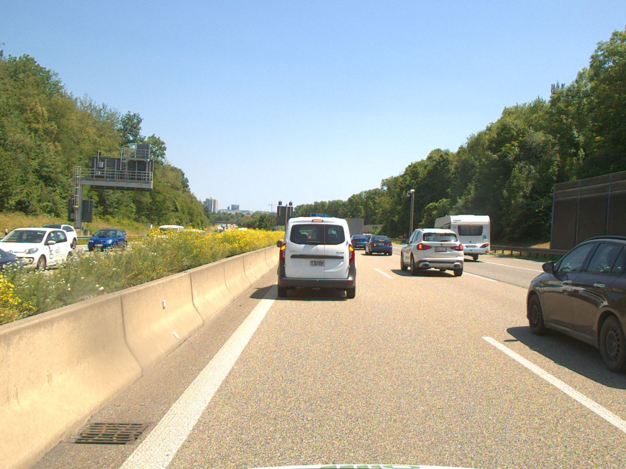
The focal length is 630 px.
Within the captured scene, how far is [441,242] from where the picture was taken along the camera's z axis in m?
22.1

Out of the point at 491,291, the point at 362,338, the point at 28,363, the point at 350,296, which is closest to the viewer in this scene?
the point at 28,363

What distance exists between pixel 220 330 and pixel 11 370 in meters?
5.57

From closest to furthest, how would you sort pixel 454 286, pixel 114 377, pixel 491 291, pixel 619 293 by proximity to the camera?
pixel 114 377
pixel 619 293
pixel 491 291
pixel 454 286

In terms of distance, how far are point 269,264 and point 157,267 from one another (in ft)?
44.8

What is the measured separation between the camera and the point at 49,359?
4.78 m

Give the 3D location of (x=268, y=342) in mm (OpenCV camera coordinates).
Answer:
(-605, 1409, 8684)

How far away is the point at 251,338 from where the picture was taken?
9000mm

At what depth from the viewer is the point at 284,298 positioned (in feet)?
46.4

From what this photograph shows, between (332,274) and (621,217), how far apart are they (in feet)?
79.9

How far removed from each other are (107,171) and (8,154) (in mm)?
10334

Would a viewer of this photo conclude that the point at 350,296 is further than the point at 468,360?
Yes

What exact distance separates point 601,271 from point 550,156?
198 ft

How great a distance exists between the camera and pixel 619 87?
44.3m

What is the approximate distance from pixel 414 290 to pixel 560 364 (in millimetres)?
9555

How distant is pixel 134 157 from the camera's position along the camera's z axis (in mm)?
71736

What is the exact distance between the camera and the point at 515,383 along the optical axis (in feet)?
21.1

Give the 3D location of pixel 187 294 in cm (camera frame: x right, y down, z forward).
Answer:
(-189, 87, 961)

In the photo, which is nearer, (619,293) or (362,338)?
(619,293)

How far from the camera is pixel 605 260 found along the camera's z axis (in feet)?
25.1

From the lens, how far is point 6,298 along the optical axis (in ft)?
17.4

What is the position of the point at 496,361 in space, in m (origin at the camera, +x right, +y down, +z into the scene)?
(2.19, 1.45, 7.49)

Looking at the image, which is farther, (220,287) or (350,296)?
(350,296)
